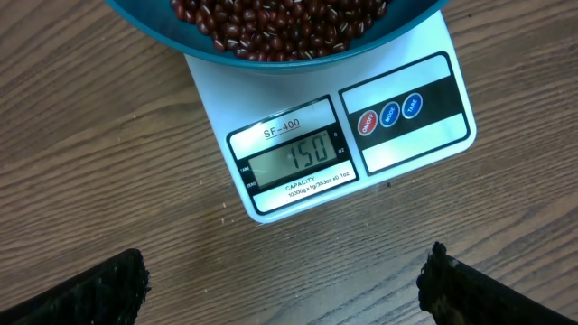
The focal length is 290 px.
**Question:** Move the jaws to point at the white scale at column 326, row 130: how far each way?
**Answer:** right: 23 mm, up: 11 mm

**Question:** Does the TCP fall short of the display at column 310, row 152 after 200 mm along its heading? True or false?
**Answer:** false

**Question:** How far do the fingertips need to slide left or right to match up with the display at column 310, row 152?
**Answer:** right: 13 mm

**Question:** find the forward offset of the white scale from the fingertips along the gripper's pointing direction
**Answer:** approx. 99 mm

